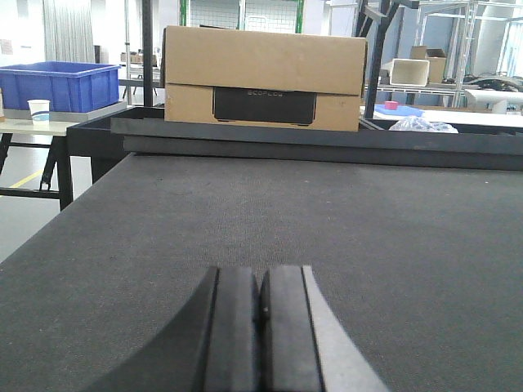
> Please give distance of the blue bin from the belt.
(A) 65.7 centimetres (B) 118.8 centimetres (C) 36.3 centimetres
B
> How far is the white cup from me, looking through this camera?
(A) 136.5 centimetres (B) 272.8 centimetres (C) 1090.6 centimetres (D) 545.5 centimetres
A
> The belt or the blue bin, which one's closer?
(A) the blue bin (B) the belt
B
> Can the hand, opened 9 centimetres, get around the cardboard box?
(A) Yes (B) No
B
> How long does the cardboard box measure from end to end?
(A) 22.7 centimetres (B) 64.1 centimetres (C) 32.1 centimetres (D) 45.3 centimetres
D
